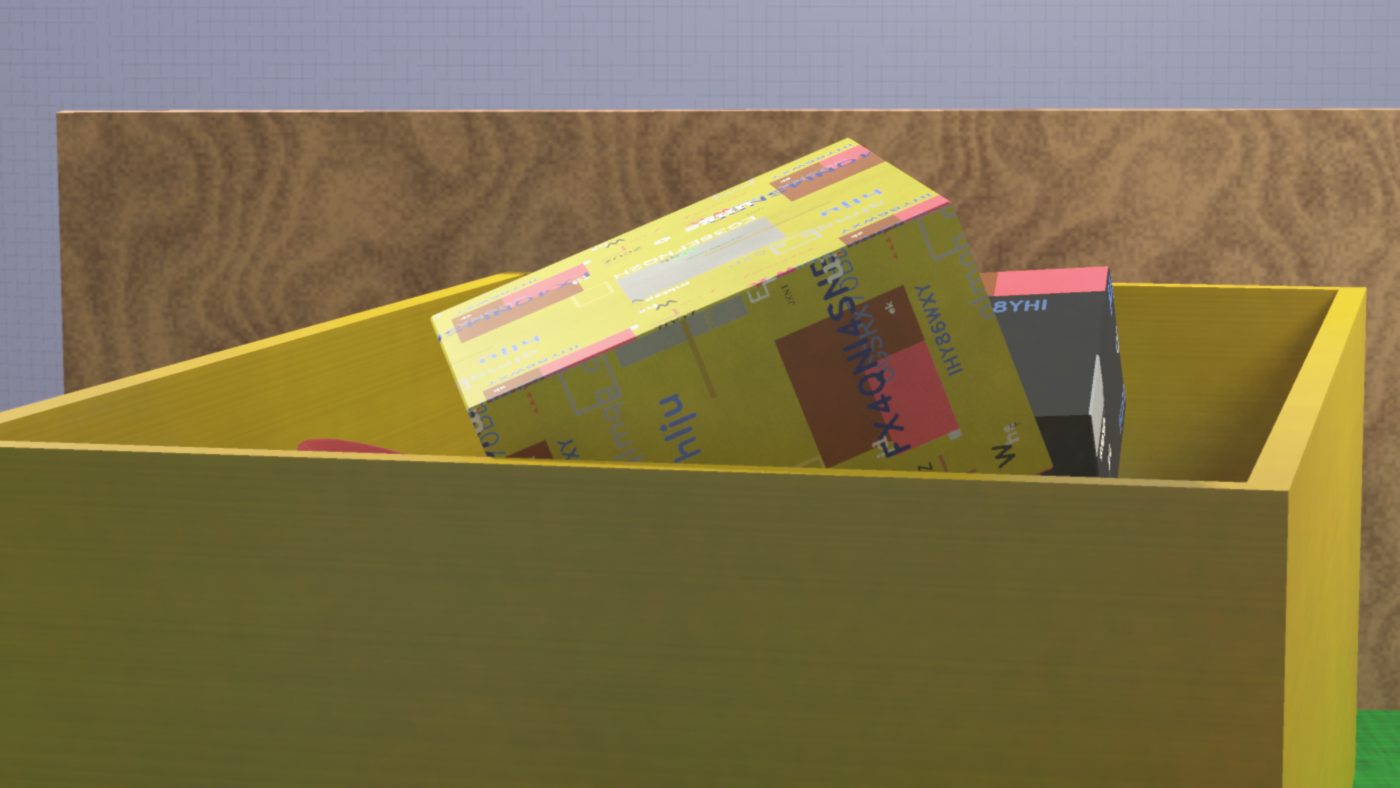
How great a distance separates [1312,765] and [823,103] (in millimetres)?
3559

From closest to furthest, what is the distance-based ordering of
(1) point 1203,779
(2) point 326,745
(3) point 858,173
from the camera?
(1) point 1203,779
(2) point 326,745
(3) point 858,173

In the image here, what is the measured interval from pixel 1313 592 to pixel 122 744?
1.196ft

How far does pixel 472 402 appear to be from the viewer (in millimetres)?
889

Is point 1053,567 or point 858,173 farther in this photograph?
point 858,173

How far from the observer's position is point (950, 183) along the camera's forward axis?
4.950 ft

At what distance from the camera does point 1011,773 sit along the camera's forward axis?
83.7cm

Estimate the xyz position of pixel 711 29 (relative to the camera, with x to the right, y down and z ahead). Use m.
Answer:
(0.017, -0.531, 4.544)

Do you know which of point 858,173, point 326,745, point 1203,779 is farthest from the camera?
point 858,173

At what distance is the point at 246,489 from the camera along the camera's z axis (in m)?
0.88

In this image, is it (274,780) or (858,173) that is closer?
(274,780)

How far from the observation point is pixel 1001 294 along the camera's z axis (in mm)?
1130

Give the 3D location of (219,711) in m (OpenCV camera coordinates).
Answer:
(-0.137, 0.091, 0.891)

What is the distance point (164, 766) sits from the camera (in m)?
0.90

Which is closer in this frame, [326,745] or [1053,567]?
[1053,567]

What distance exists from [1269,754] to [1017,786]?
68 mm

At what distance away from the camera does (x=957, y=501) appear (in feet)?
2.73

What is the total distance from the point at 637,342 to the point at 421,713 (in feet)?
0.40

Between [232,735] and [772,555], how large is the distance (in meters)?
0.17

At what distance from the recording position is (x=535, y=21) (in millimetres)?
4620

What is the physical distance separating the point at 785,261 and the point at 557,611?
124 millimetres

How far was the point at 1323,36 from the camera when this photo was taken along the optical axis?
429.4 cm

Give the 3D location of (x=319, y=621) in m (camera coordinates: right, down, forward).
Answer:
(-0.107, 0.064, 0.880)
